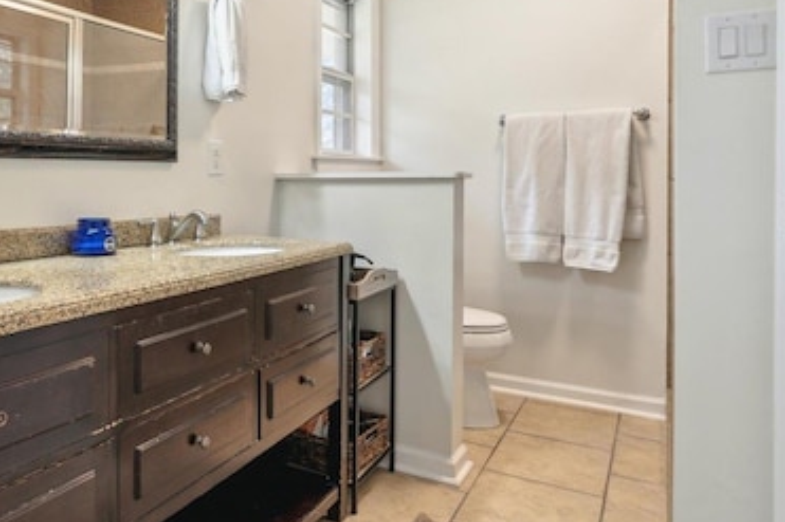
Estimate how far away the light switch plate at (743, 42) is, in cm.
117.4
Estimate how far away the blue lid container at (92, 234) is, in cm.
168.1
